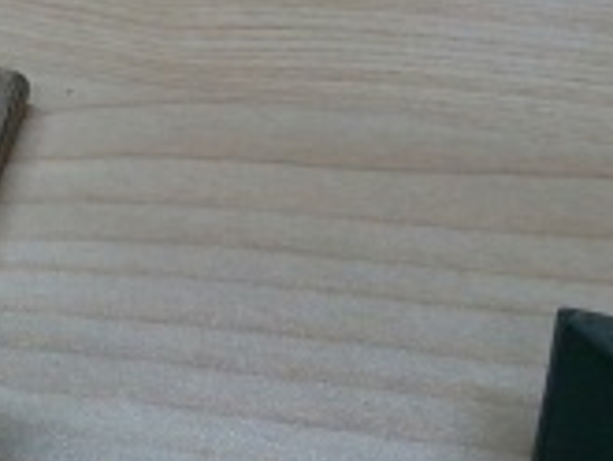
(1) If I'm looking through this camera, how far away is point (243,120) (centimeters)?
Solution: 13.5 cm
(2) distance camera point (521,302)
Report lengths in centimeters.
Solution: 12.2 cm
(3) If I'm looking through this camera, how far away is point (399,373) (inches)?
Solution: 4.4 in
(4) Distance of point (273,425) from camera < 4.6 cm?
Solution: No
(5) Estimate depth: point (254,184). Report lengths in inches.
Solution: 5.0 in
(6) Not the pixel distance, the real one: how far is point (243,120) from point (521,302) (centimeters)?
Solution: 5.2 cm
